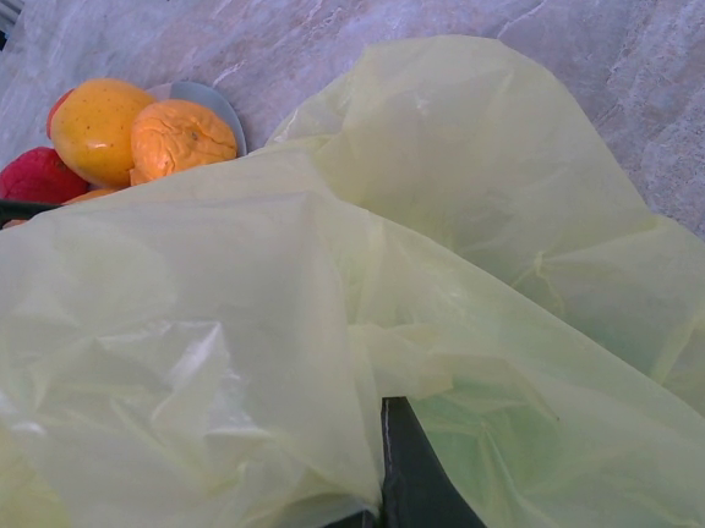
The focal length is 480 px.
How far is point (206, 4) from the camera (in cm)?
44.4
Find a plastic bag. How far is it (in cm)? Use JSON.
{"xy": [584, 406], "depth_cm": 15.4}
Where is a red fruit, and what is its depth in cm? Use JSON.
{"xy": [37, 176], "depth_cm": 37.7}
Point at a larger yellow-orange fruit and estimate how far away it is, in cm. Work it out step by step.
Pixel: (91, 124)
Edges: (81, 176), (112, 79)
Size in pixels = sqrt((112 - 81)^2 + (176 - 79)^2) = 102 px
True size: about 7.1 cm
Distance from the camera = focal length * true size / size in pixels = 480 * 7.1 / 102 = 33.4 cm
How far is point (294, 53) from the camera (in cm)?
35.7
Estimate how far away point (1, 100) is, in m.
0.604
